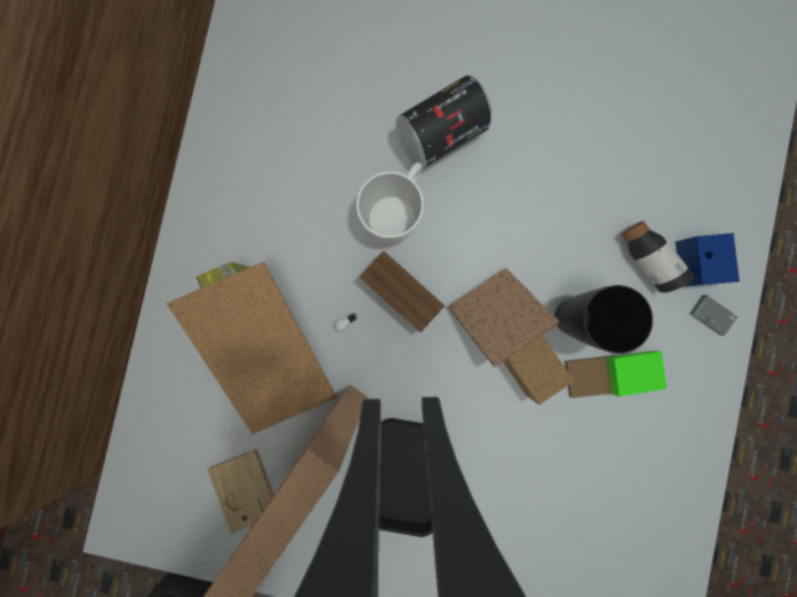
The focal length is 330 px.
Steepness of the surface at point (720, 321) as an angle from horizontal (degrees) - 1 degree
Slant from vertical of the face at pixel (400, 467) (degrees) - 90 degrees
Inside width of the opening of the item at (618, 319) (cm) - 7 centimeters
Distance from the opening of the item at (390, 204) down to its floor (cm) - 6 centimeters
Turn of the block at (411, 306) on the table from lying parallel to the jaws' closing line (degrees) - 44 degrees
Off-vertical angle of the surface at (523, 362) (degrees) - 90 degrees
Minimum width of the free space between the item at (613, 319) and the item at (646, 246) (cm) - 8 centimeters
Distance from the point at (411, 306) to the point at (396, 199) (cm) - 16 centimeters
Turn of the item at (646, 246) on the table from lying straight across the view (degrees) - 53 degrees
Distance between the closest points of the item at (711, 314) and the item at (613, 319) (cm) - 14 centimeters
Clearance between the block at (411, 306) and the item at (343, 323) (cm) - 4 centimeters
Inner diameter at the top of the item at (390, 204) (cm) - 8 centimeters
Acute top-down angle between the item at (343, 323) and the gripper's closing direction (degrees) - 32 degrees
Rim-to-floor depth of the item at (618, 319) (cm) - 10 centimeters
